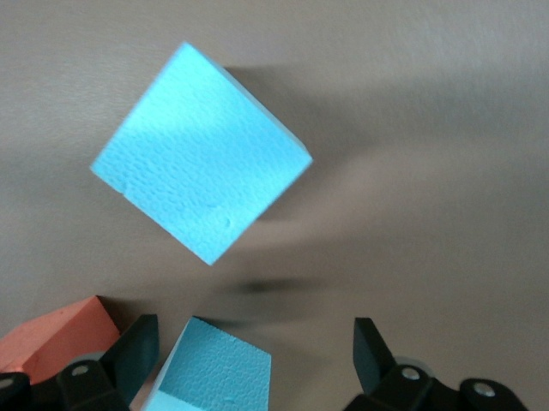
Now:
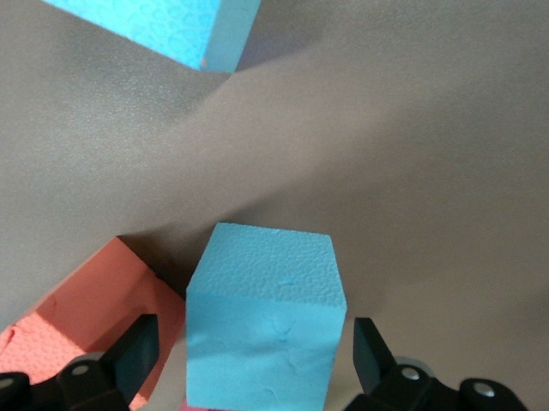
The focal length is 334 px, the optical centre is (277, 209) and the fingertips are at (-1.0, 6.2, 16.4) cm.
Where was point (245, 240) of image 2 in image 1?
[209, 343]
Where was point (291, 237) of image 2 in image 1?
[242, 349]
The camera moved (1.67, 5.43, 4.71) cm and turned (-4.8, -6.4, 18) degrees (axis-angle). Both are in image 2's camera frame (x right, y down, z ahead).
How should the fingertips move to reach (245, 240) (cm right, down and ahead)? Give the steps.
Same point in image 1: (209, 343)
Lens distortion: small
Without the rotation = (209, 343) rotated by (4.8, 6.4, -18) degrees = (286, 319)
Disparity in y = 319 − 240 = 79 px
Pixels from centre = 319 − 209 = 110 px
Depth = (focal length × move down − pixels from centre × move ahead) ÷ disparity = (334 × 5.43 − 110 × 4.71) ÷ 79 = (1813.62 − 518.1) ÷ 79 = 1295.52 ÷ 79 = 16.4 cm
Right of the camera = (x − centre x) × depth ÷ focal length = (245 − 277) × 16.4 ÷ 334 = -1.6 cm
Down from the camera = (y − centre y) × depth ÷ focal length = (240 − 209) × 16.4 ÷ 334 = 1.5 cm
Offset = (right, down, depth) − fingertips = (-1.6, 1.5, 16.4) − (-1.0, 6.2, 16.4) = (-0.6, -4.7, 0.0) cm
Between the fingers? no
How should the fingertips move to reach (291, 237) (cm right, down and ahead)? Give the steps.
Same point in image 1: (242, 349)
Lens distortion: small
Without the rotation = (242, 349) rotated by (4.8, 6.4, -18) degrees = (319, 316)
Disparity in y = 316 − 237 = 79 px
Pixels from centre = 316 − 209 = 107 px
Depth = (focal length × move down − pixels from centre × move ahead) ÷ disparity = (334 × 5.43 − 107 × 4.71) ÷ 79 = (1813.62 − 503.97) ÷ 79 = 1309.65 ÷ 79 = 16.6 cm
Right of the camera = (x − centre x) × depth ÷ focal length = (291 − 277) × 16.6 ÷ 334 = 0.7 cm
Down from the camera = (y − centre y) × depth ÷ focal length = (237 − 209) × 16.6 ÷ 334 = 1.4 cm
Offset = (right, down, depth) − fingertips = (0.7, 1.4, 16.6) − (-1.0, 6.2, 16.4) = (1.7, -4.8, 0.2) cm
Between the fingers? no
